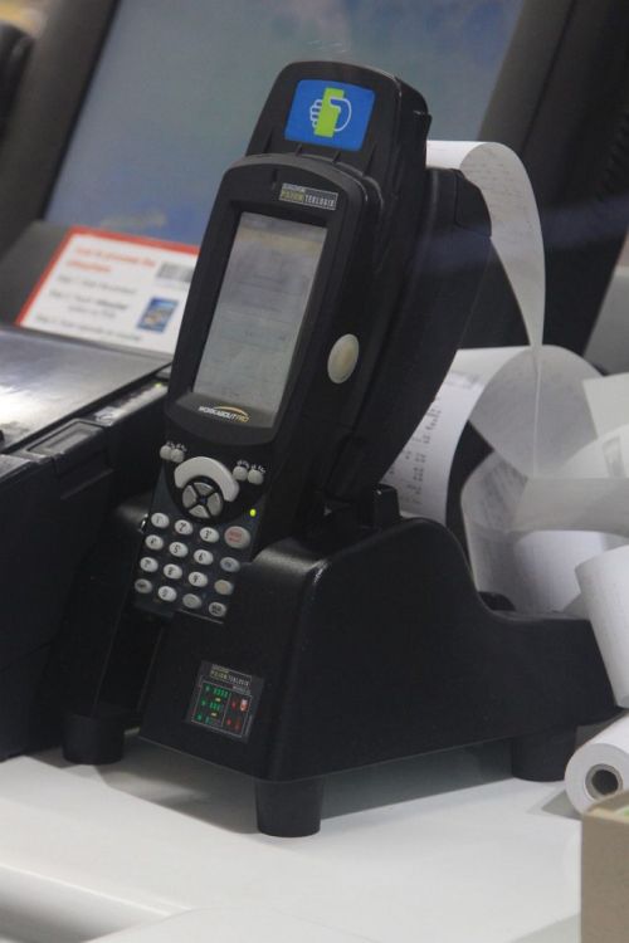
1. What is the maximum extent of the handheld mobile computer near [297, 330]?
about 0.226 m
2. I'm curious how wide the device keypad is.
about 0.047 m
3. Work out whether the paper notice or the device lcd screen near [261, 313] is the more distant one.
the paper notice
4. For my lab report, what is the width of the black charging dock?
about 0.124 m
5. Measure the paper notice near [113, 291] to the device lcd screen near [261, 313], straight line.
about 0.311 m
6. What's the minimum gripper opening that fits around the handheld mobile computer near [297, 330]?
about 0.105 m
